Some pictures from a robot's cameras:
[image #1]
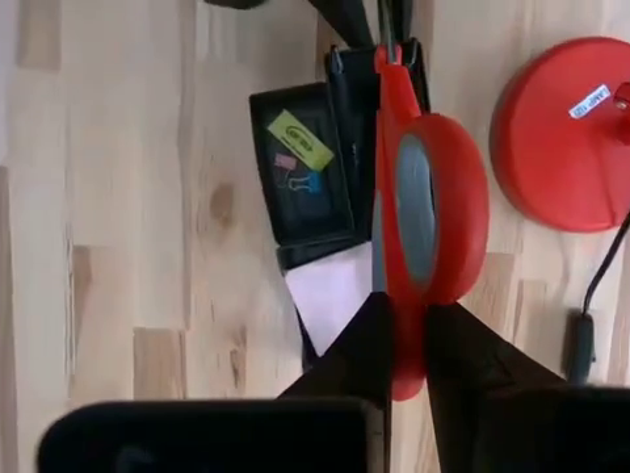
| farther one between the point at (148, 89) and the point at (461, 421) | The point at (148, 89). |
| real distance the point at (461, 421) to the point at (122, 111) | 0.335 m. |
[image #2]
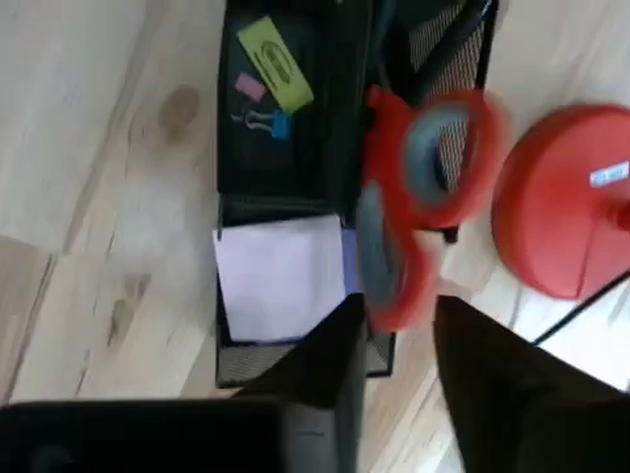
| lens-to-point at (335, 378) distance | 0.063 m. |
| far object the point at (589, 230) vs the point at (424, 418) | The point at (424, 418). |
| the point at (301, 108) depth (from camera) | 0.255 m. |
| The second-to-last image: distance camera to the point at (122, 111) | 0.329 m. |
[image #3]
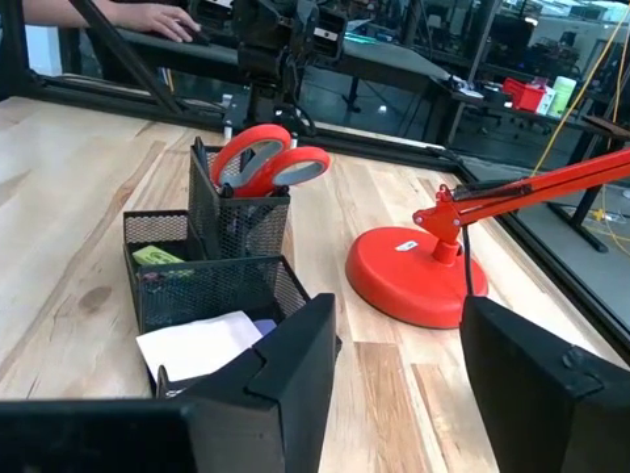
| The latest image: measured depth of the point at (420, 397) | 0.305 m. |
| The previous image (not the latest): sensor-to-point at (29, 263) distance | 0.254 m. |
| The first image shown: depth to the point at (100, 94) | 0.328 m. |
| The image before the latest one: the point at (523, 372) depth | 0.061 m. |
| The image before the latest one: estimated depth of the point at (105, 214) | 0.254 m. |
